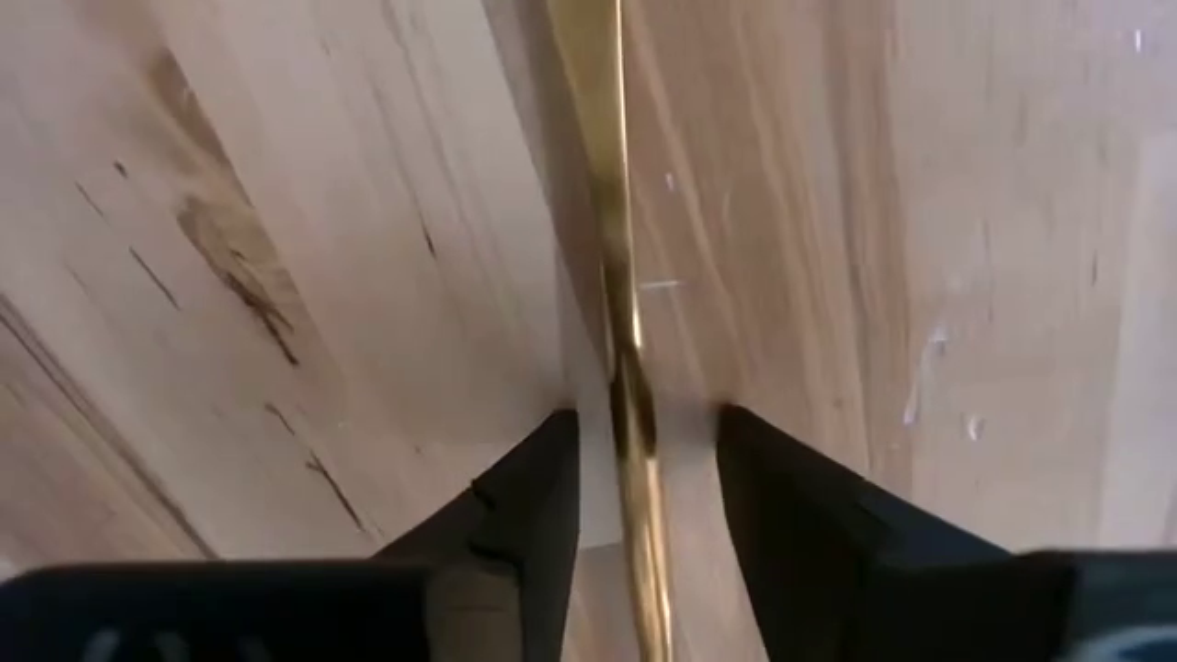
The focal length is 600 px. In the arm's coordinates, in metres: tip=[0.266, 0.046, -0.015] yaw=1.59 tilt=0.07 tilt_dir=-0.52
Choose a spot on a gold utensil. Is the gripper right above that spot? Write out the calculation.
Gold utensil: pixel (617, 276)
Going straight down, the gripper lands at: (656, 432)
Offset right in the image ≈ -0.008 m
Offset up in the image ≈ 0.031 m
Image right, in the arm's axes = (cos(yaw), sin(yaw)) = (cos(1.59), sin(1.59)) = (-0.019, 1.000)
Image up, in the arm's axes = (-sin(yaw), cos(yaw)) = (-1.000, -0.019)
Move = offset right × image right + offset up × image up = -0.008 × (-0.019, 1.000) + 0.031 × (-1.000, -0.019) = (-0.031, -0.009) m
Goal = tip + move = (0.266, 0.046) + (-0.031, -0.009) = (0.235, 0.037) m
Distance to move = √((-0.031)² + (-0.009)²) = 0.032 m
Lined up (within 0.02 m)? 0.032 ≥ 0.02, so no
